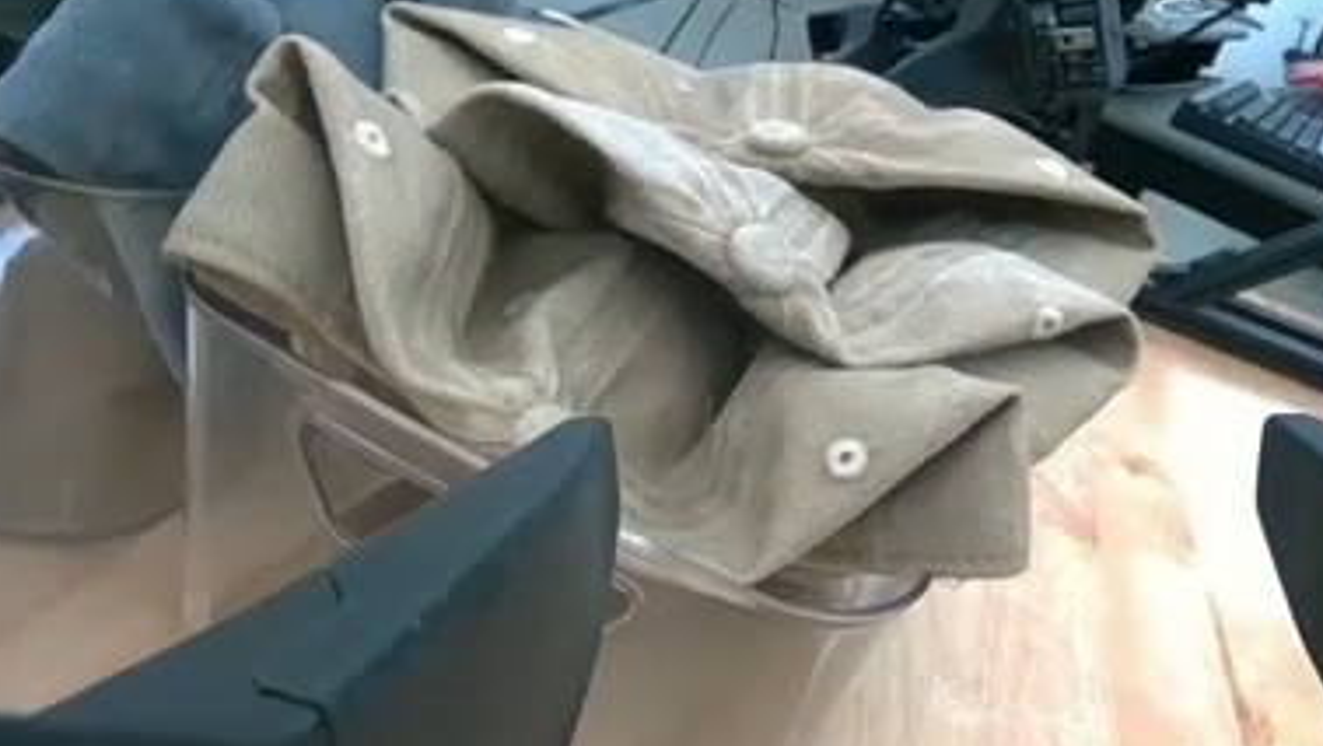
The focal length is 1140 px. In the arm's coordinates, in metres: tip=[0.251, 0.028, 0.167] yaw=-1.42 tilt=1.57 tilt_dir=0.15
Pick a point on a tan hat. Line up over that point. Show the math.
Tan hat: at (761, 260)
Where the gripper would land: below the picture
Error right in the picture ≈ -0.012 m
Error up in the picture ≈ 0.125 m
Picture right, in the arm's axes = (cos(yaw), sin(yaw)) = (cos(-1.42), sin(-1.42)) = (0.150, -0.989)
Picture up, in the arm's axes = (-sin(yaw), cos(yaw)) = (0.989, 0.150)
Move = error right * picture right + error up * picture up = -0.012 * (0.150, -0.989) + 0.125 * (0.989, 0.150) = (0.122, 0.031) m
Target = tip + move = (0.251, 0.028) + (0.122, 0.031) = (0.373, 0.059) m
Distance to move = sqrt(0.122^2 + 0.031^2) = 0.126 m
Lined up before moving (within 0.02 m)? 0.126 >= 0.02, so no
